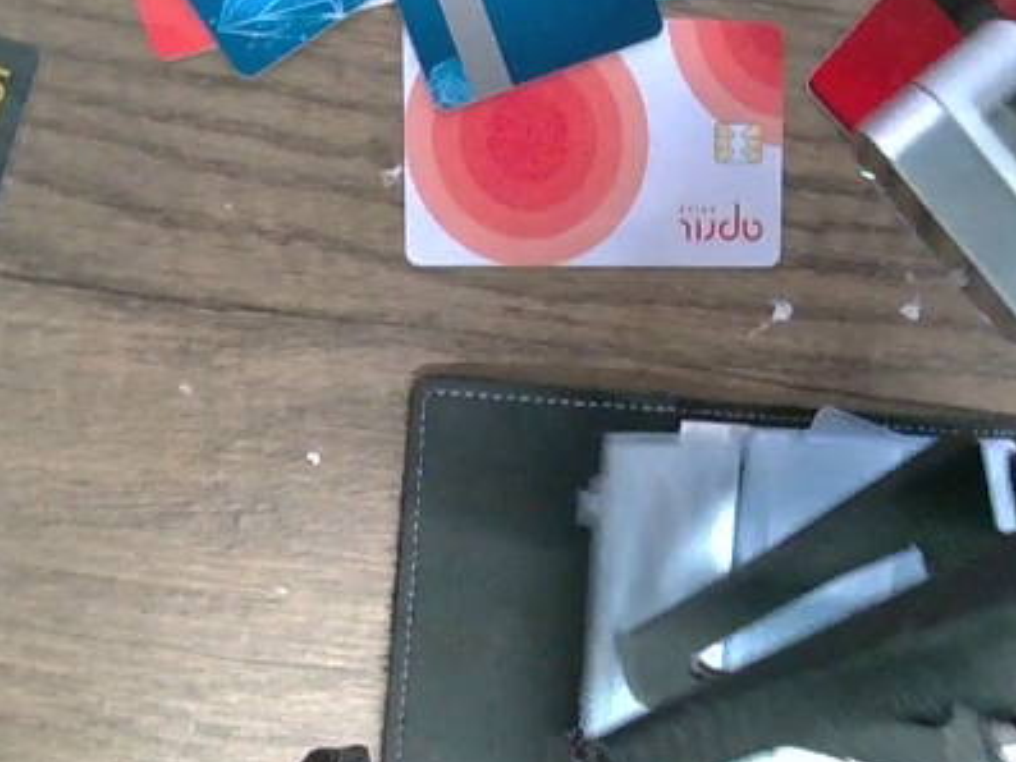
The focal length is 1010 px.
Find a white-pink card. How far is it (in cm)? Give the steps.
Pixel: (635, 159)
Endpoints: (405, 143), (781, 143)
Apparent size = 781 − 405 = 376 px
Physical size ≈ 8.5 cm
Distance = focal length × physical size / apparent size = 1010 × 8.5 / 376 = 22.8 cm
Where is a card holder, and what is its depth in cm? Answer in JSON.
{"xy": [500, 453], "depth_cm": 21.9}
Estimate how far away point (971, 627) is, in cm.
11.2
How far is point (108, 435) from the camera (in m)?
0.208
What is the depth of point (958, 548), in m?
0.176
